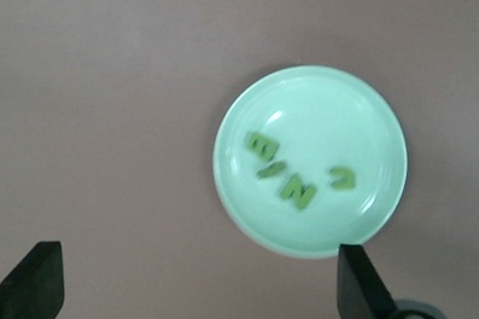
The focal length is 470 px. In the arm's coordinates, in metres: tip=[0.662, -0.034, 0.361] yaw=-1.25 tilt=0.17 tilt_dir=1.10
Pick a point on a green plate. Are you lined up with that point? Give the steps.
Green plate: at (310, 157)
Spot straight below the gripper: (258, 159)
Gap right in the picture: about 0.056 m
Gap up in the picture: about 0.001 m
Picture right, in the arm's axes = (cos(yaw), sin(yaw)) = (cos(-1.25), sin(-1.25)) = (0.315, -0.949)
Picture up, in the arm's axes = (-sin(yaw), cos(yaw)) = (0.949, 0.315)
Move = gap right * picture right + gap up * picture up = 0.056 * (0.315, -0.949) + 0.001 * (0.949, 0.315) = (0.019, -0.053) m
New position = tip + move = (0.662, -0.034) + (0.019, -0.053) = (0.681, -0.087) m
Length of the move = sqrt(0.019^2 + (-0.053)^2) = 0.056 m
Lined up (within 0.02 m)? 0.056 >= 0.02, so no
